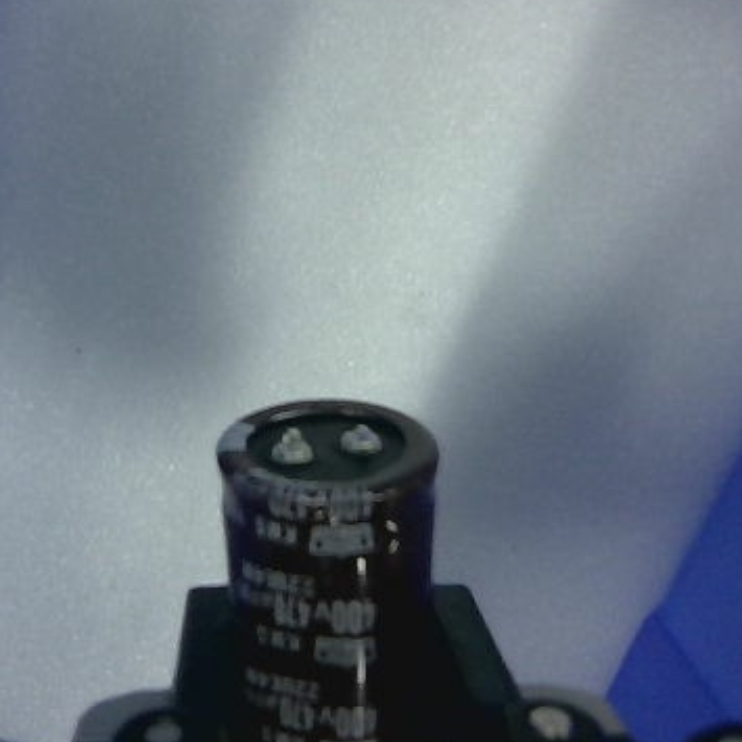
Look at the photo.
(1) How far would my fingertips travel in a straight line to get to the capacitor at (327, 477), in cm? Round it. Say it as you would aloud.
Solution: four centimetres
